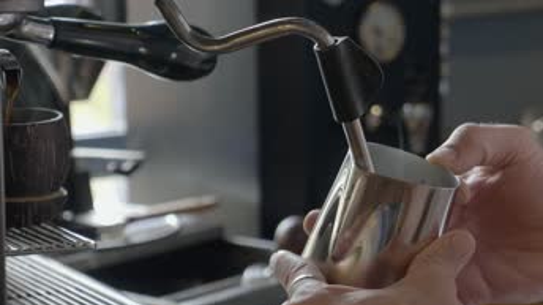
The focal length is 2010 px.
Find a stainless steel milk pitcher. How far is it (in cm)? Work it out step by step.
Location: (379, 217)
Edges: (324, 271), (439, 166)
Size in pixels = √((439 − 324)² + (271 − 166)²) = 156 px
Physical size ≈ 10.5 cm
Depth = focal length × physical size ÷ size in pixels = 2010 × 10.5 ÷ 156 = 135.3 cm
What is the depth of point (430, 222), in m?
1.359
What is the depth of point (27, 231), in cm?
135.9
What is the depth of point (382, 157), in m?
1.387
